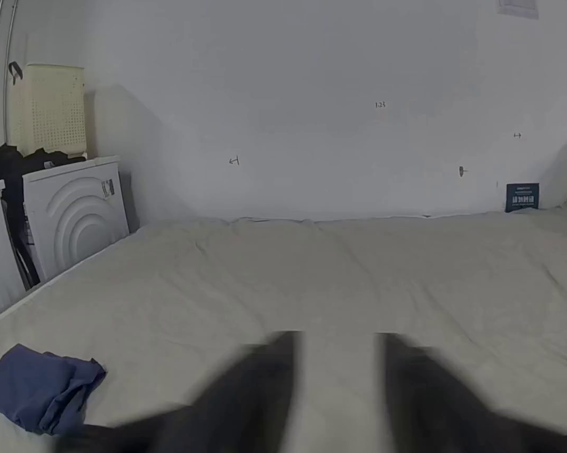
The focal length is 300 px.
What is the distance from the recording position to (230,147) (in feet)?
4.26

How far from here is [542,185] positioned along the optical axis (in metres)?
0.98

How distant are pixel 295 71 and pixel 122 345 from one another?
44.15 inches

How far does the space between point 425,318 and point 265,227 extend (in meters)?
0.75

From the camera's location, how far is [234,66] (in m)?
1.19

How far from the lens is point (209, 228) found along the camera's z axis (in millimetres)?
1199

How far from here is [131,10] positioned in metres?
1.23

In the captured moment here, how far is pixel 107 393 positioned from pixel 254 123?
1.11 metres

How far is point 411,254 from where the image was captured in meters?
0.76

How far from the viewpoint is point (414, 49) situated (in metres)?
0.98

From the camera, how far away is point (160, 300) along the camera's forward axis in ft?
2.14

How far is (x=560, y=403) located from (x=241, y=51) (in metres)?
1.48

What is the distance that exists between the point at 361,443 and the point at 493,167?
3.923 ft

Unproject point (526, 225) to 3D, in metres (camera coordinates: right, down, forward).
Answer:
(0.832, 0.013, 0.800)

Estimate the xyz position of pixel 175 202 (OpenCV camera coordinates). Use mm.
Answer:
(-540, -114, 1449)

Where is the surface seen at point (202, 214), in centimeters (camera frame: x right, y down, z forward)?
(-39.4, -5.5, 142.6)

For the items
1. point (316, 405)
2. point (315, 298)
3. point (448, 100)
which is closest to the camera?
point (316, 405)

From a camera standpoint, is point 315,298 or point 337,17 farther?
point 337,17

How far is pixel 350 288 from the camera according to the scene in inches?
25.16

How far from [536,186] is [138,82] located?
1.99 metres

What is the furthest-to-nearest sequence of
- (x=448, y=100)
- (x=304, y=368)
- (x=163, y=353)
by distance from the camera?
(x=448, y=100) → (x=163, y=353) → (x=304, y=368)

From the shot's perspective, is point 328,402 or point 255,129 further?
point 255,129
